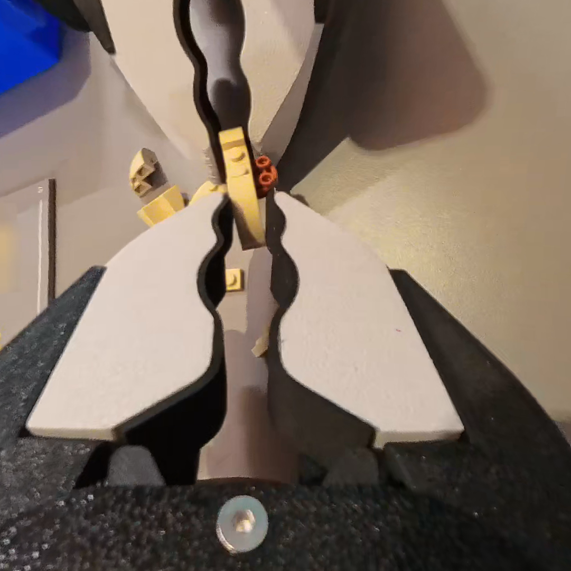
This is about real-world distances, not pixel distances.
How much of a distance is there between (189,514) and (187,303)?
0.132 feet

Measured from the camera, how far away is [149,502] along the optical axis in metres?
0.053

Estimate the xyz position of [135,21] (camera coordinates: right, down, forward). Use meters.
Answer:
(-0.045, -0.080, 0.116)

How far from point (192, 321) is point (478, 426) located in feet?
0.163

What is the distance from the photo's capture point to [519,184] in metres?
0.137

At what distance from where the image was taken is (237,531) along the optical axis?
2.20 inches

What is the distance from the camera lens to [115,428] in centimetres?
6.4

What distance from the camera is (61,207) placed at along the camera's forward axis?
0.661 ft

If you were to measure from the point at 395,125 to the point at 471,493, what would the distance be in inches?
4.93

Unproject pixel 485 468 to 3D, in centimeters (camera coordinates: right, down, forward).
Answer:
(2.7, 2.4, 6.5)

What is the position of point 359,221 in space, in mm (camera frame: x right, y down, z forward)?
(26, -24, 152)

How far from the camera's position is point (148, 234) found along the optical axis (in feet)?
0.333

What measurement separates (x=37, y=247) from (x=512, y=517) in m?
0.210

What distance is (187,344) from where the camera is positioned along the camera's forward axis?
0.077 meters

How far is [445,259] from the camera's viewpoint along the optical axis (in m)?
0.142

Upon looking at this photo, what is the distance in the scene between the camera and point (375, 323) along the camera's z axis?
3.31 inches
